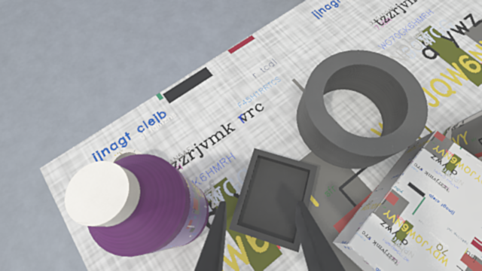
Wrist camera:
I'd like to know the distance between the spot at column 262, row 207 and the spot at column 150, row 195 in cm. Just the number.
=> 13
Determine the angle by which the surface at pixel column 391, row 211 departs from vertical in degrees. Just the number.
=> 90
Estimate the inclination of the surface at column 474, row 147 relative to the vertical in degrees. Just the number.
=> 0
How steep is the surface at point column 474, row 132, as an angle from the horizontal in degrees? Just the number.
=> 90
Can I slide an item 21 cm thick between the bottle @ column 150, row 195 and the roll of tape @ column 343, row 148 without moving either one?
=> No
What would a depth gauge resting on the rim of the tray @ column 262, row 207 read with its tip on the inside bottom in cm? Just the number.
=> 1
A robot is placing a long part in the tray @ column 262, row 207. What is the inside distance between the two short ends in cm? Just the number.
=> 7
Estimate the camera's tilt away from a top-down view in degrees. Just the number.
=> 20
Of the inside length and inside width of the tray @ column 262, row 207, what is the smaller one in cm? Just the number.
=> 5
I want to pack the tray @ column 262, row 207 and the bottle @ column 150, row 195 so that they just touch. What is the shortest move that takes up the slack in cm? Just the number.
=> 2
